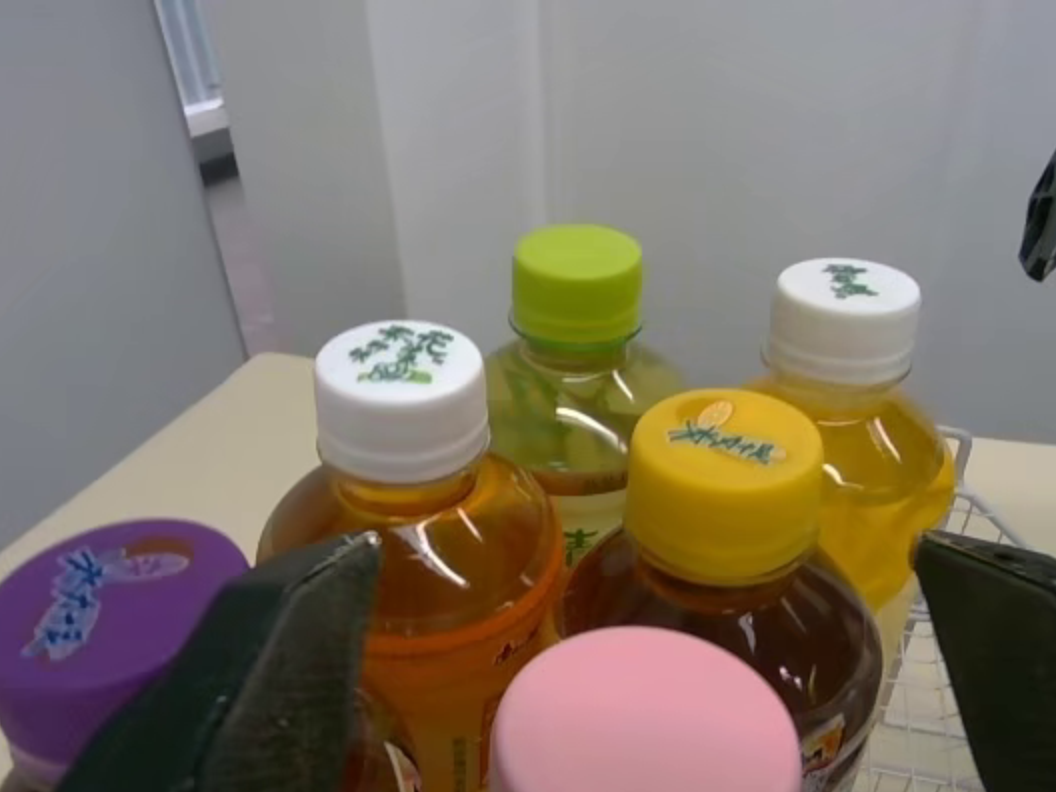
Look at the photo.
Which is nearer to the camera, would you say: the white bottle cap near (843, 319) or the yellow-capped bottle near (713, 559)? Reply in plain English.

Between the white bottle cap near (843, 319) and the yellow-capped bottle near (713, 559), the one that comes first in depth is the yellow-capped bottle.

Hey, how wide's the white bottle cap near (843, 319)? Reply in plain English.

The span of the white bottle cap near (843, 319) from edge to edge is 28 millimetres.

Using depth, how far is the white bottle cap near (843, 319) from the yellow-capped bottle near (713, 559)? Reply in plain English.

In the real scene, the white bottle cap near (843, 319) and the yellow-capped bottle near (713, 559) are separated by 62 millimetres, point to point.

